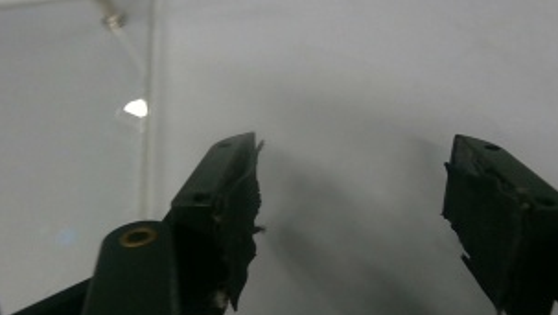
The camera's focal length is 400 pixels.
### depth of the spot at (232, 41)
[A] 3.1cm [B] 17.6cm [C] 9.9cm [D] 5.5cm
[B]

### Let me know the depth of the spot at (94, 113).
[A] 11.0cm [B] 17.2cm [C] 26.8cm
[B]

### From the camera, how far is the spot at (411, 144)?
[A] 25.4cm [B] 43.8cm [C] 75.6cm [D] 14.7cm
[D]

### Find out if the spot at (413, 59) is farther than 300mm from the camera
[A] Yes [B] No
[B]

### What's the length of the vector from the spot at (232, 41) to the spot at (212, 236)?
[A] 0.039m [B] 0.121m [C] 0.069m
[B]

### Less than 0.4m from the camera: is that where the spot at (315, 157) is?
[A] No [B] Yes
[B]

